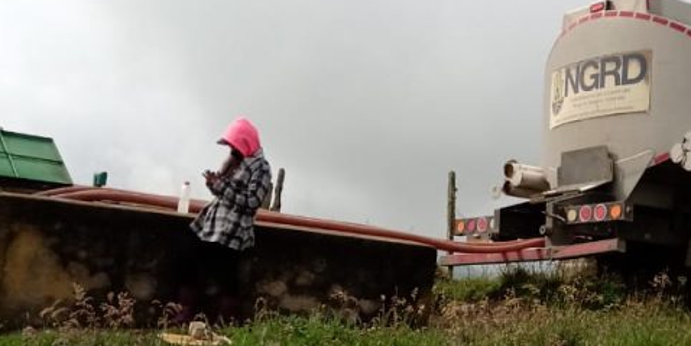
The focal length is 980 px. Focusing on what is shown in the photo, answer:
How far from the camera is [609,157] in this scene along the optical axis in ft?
29.3

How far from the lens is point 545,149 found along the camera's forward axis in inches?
396

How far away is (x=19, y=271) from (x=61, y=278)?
286mm

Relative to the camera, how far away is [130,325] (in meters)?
6.92

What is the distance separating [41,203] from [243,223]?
1366 millimetres

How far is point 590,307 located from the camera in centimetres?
842

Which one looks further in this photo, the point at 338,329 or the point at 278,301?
the point at 278,301

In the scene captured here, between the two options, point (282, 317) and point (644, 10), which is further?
point (644, 10)

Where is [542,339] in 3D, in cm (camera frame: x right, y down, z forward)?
(115, 97, 557)

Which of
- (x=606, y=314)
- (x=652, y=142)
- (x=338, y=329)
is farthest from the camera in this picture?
(x=652, y=142)

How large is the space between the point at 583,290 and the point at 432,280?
1354mm

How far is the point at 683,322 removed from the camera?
6.94m

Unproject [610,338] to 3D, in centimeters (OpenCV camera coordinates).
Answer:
(166, 103, 593)

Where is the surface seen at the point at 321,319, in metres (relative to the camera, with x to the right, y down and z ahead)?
(-0.16, 1.06, 7.13)

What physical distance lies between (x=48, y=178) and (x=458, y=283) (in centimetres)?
459

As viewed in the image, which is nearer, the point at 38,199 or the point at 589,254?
the point at 38,199

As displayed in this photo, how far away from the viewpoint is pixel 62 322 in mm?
7051

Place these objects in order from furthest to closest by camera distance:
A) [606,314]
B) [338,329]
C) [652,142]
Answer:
[652,142] → [606,314] → [338,329]

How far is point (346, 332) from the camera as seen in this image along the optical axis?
6.10 meters

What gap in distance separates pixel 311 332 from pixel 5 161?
3.57 meters

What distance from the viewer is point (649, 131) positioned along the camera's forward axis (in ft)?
28.8

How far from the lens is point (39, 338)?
5858mm

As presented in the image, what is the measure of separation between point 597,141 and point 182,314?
14.1 ft
